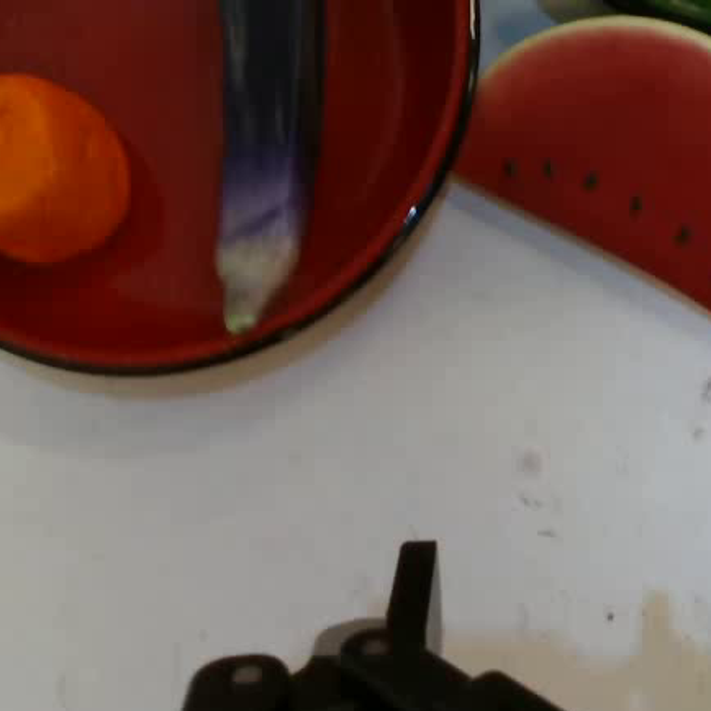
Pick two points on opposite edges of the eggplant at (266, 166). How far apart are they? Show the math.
True span ≈ 3.2 cm
Edges: (223, 166), (314, 167)
Span in pixels = sqrt((314 - 223)^2 + (167 - 166)^2) = 91 px
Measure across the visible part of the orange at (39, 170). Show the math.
True span ≈ 6.7 cm
Edges: (39, 79), (39, 264)
Span in pixels = 264 - 79 = 185 px
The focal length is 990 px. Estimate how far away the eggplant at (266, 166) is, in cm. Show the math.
Distance from the camera = focal length * true span / span in pixels = 990 * 3.2 / 91 = 34.8 cm
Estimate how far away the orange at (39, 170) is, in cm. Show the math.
Distance from the camera = focal length * true span / span in pixels = 990 * 6.7 / 185 = 35.9 cm
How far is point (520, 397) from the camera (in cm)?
36.2
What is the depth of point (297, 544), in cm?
36.5
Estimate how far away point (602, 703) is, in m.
0.342
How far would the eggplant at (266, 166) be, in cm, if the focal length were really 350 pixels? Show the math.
Distance from the camera = focal length * true span / span in pixels = 350 * 3.2 / 91 = 12.3 cm
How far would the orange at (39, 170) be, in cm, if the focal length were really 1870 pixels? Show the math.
Distance from the camera = focal length * true span / span in pixels = 1870 * 6.7 / 185 = 67.7 cm
